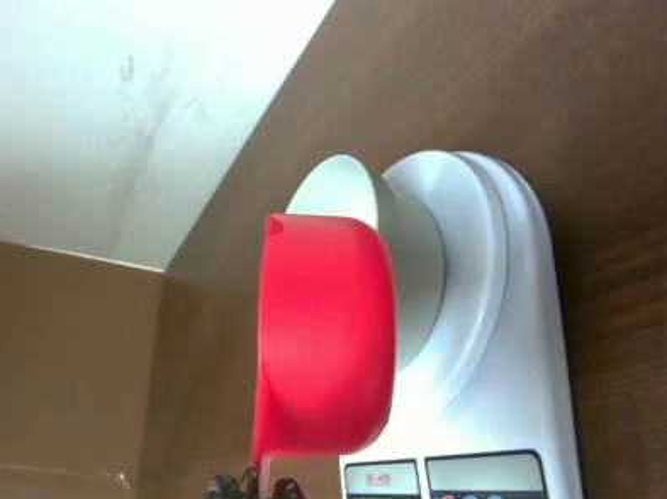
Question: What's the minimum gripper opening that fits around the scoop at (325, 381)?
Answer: About 2.7 cm

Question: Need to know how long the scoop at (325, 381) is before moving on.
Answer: About 4.9 cm

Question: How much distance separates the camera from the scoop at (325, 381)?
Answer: About 10.4 cm

